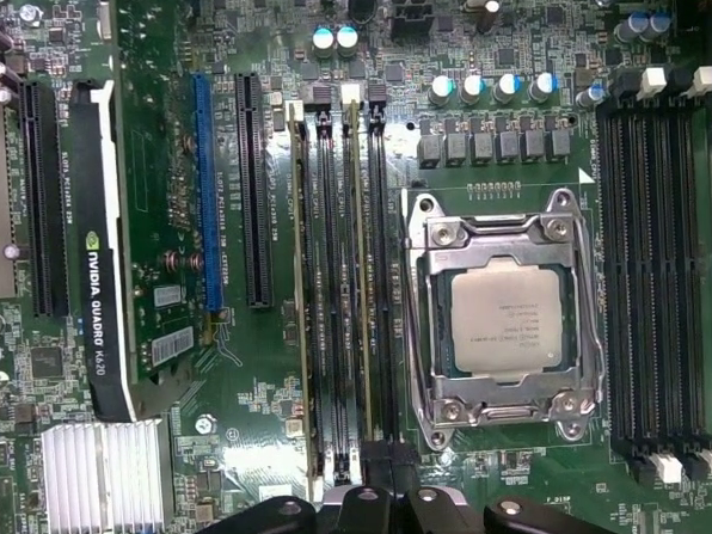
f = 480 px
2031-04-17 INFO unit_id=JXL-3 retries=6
Input: Need depth of the motherboard at (204,97) from the camera.
Output: 18.4 centimetres.
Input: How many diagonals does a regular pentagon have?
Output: Five diagonals
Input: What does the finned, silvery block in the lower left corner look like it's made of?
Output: It looks like it's made of metal, probably aluminium.
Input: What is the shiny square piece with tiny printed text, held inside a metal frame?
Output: A computer processor
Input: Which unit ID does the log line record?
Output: The log line records the unit ID JXL-3.
Input: How far back from the lens is the surface at (661,53)?
Output: 19.5 centimetres.
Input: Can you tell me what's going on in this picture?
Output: A black gripper reaches in from the bottom edge over a green computer circuit board fitted with various components and slots.
